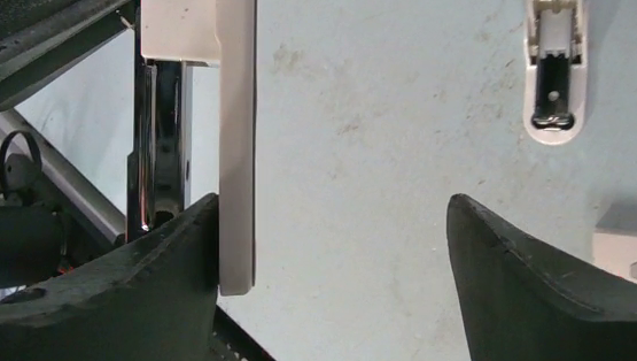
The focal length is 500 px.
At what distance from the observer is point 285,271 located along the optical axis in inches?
12.29

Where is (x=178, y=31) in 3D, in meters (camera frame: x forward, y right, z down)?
(0.116, -0.033, -0.035)

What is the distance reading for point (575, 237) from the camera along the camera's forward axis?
22.9cm

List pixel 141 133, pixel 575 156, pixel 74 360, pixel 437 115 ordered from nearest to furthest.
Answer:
pixel 74 360 → pixel 141 133 → pixel 575 156 → pixel 437 115

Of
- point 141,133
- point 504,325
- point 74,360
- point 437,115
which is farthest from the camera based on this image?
point 437,115

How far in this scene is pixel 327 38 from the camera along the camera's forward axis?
30.2 centimetres

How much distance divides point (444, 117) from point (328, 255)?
10.5 cm

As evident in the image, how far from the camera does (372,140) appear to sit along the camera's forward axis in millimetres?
285

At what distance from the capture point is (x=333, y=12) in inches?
11.84

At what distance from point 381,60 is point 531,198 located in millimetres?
113

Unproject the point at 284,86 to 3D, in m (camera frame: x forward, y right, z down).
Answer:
(0.318, -0.022, -0.061)

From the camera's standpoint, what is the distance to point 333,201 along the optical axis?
0.297 m

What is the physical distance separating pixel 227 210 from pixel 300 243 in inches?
7.38

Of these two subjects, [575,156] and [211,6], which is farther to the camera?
[575,156]

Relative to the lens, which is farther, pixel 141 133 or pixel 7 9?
pixel 141 133

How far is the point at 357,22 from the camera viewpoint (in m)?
0.292

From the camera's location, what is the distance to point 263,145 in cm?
32.4

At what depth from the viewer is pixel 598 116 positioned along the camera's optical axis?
0.738 feet

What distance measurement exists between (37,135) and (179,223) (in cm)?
40.8

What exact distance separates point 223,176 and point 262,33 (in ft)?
0.753

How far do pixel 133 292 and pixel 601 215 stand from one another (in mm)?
213

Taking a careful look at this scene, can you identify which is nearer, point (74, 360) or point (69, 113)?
point (74, 360)

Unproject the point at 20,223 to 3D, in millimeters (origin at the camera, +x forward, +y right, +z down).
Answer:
(376, -221, 31)
